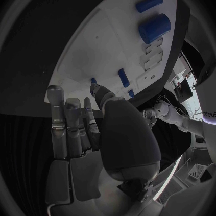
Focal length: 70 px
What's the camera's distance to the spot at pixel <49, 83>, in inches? It's roughly 5 inches from the lens.
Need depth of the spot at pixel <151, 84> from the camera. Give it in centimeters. Depth: 33 centimeters.
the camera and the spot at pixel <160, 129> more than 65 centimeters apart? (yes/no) Yes
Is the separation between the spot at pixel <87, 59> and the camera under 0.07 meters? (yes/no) No
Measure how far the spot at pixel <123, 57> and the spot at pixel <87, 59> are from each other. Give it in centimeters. ~8 centimeters
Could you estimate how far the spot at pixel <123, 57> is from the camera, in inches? 5 inches.
